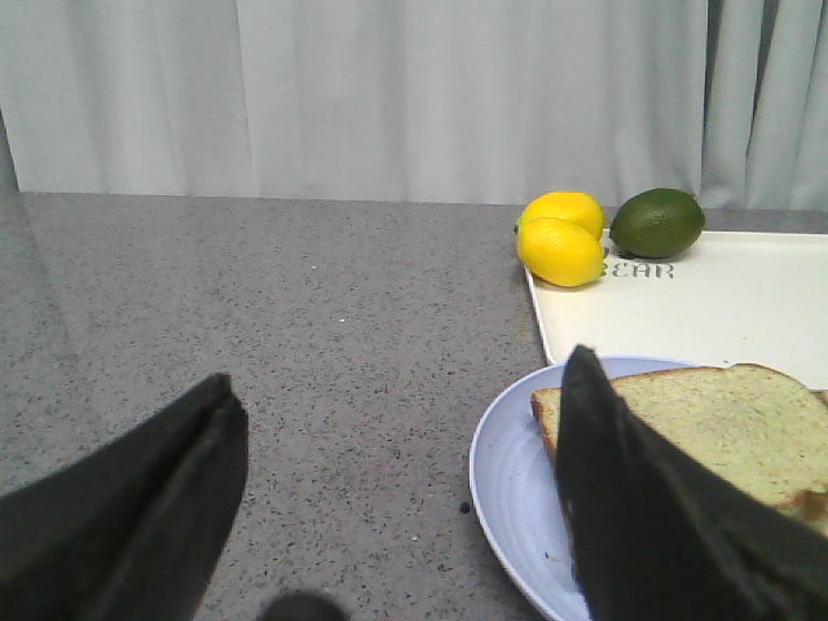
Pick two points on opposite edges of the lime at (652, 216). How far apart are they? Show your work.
Real size: about 6.6 cm
Edges: (641, 194), (672, 255)
Size in pixels = sqrt((672 - 641)^2 + (255 - 194)^2) = 68 px
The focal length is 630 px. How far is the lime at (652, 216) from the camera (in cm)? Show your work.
Depth = focal length * real size / size in pixels = 630 * 6.6 / 68 = 61.1 cm
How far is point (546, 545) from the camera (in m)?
0.324
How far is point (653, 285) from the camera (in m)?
0.584
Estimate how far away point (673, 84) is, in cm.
69.4
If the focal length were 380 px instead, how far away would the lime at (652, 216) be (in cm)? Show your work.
Depth = focal length * real size / size in pixels = 380 * 6.6 / 68 = 36.9 cm
